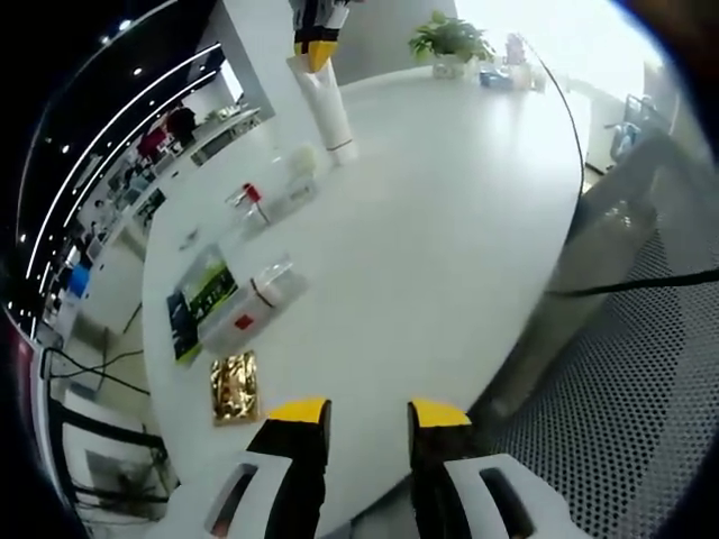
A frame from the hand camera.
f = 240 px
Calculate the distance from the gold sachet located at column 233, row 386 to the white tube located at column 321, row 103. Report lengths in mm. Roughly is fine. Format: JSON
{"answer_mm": 336}
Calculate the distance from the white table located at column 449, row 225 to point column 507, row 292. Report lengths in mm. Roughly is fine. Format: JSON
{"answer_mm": 85}
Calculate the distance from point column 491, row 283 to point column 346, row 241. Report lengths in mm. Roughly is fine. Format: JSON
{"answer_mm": 139}
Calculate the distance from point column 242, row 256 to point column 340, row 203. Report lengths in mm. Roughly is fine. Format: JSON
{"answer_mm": 138}
